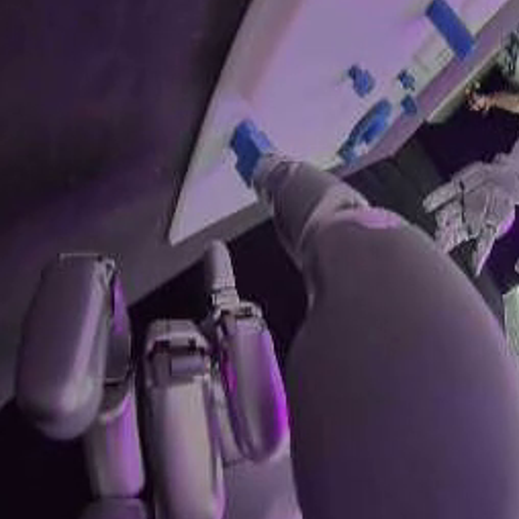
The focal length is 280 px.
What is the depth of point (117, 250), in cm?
15.2
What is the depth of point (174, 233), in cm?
18.3
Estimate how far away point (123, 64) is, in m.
0.070
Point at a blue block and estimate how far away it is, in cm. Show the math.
Location: (250, 142)
Opposite edges: (236, 164), (265, 135)
Size in the image = √((265 - 236)² + (164 - 135)²) = 41 px
Real size ≈ 2.0 cm
Distance from the camera = focal length · real size / size in the image = 280 · 2.0 / 41 = 13.7 cm
